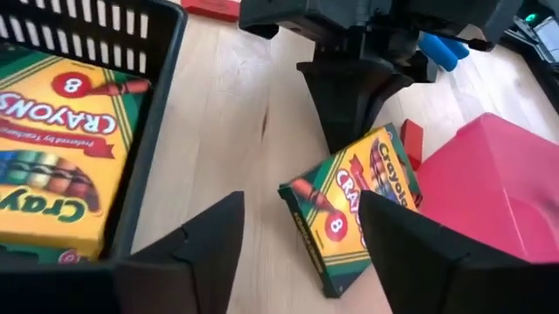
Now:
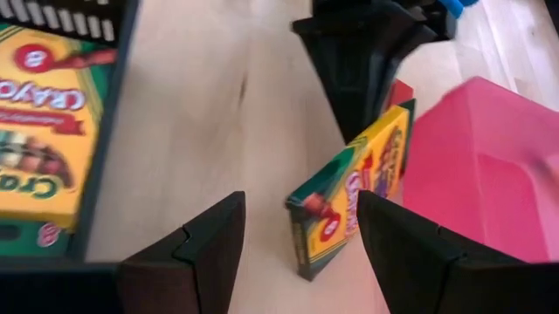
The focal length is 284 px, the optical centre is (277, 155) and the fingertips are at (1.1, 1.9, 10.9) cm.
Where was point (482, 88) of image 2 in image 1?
[495, 124]
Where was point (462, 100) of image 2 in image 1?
[477, 135]
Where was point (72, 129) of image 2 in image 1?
[102, 152]
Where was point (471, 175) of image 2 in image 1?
[501, 205]
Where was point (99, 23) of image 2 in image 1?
[134, 56]
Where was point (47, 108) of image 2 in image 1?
[80, 131]
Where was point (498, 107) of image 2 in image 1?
[510, 144]
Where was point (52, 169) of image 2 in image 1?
[80, 192]
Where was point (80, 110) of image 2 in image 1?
[112, 134]
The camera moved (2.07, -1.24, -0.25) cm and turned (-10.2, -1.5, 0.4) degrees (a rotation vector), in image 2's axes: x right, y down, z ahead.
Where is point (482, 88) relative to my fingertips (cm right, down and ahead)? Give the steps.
Match in image 1: (495, 124)
Lens distortion: small
Without the rotation = (495, 124) rotated by (10.2, 1.5, -0.4) degrees = (515, 68)
Disparity in x = 515 − 482 = 33 px
Pixels from centre = 515 − 277 = 238 px
Depth = (focal length × move right − pixels from centre × move ahead) ÷ disparity = (284 × 2.07 − 238 × (-0.25)) ÷ 33 = (587.88 − (-59.5)) ÷ 33 = 647.38 ÷ 33 = 19.6 cm
Right of the camera ≈ 14.3 cm
Down from the camera ≈ -4.7 cm
Offset = (right, down, depth) − fingertips = (14.3, -4.7, 19.6) − (1.1, 1.9, 10.9) = (13.2, -6.6, 8.7) cm
Between the fingers? no
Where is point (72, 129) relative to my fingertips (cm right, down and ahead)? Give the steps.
Match in image 1: (102, 152)
Lens distortion: small
Without the rotation = (102, 152) rotated by (10.2, 1.5, -0.4) degrees = (109, 102)
Disparity in x = 109 − 72 = 37 px
Pixels from centre = 109 − 277 = -168 px
Depth = (focal length × move right − pixels from centre × move ahead) ÷ disparity = (284 × 2.07 − (-168) × (-0.25)) ÷ 37 = (587.88 − 42) ÷ 37 = 545.88 ÷ 37 = 14.8 cm
Right of the camera ≈ -10.9 cm
Down from the camera ≈ -1.4 cm
Offset = (right, down, depth) − fingertips = (-10.9, -1.4, 14.8) − (1.1, 1.9, 10.9) = (-12.0, -3.3, 3.9) cm
Between the fingers? no
